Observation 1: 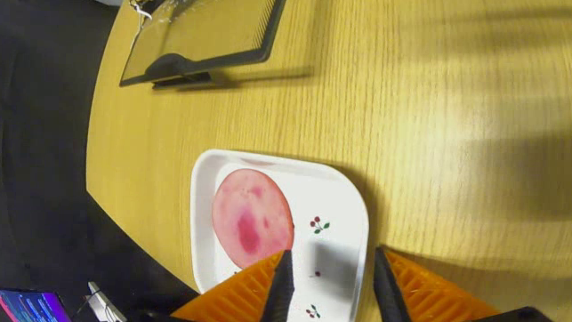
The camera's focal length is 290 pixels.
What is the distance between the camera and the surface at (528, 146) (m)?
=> 0.101 m
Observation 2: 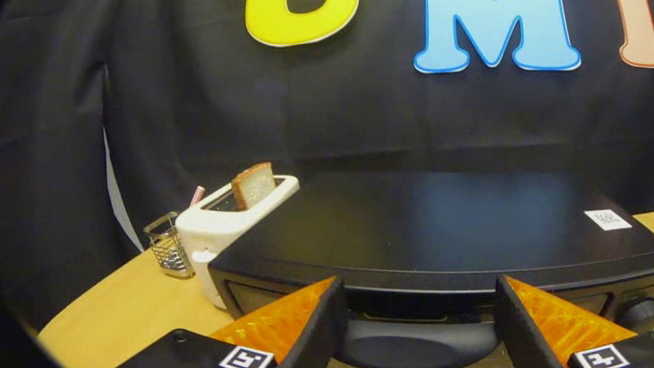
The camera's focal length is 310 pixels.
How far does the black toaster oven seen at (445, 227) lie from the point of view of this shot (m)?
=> 0.222 m
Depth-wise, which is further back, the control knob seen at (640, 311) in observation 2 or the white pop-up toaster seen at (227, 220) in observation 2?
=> the white pop-up toaster
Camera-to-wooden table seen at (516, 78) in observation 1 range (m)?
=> 0.102 m
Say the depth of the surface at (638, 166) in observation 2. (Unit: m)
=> 0.432 m
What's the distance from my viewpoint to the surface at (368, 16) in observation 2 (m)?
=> 0.519 m
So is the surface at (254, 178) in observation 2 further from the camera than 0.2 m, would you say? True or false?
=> true
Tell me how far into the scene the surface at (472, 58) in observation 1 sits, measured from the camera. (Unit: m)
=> 0.117 m
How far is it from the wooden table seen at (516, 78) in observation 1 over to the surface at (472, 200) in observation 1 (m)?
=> 0.076 m
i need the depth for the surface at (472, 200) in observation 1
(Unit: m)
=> 0.121 m
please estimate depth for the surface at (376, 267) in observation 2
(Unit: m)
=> 0.186 m
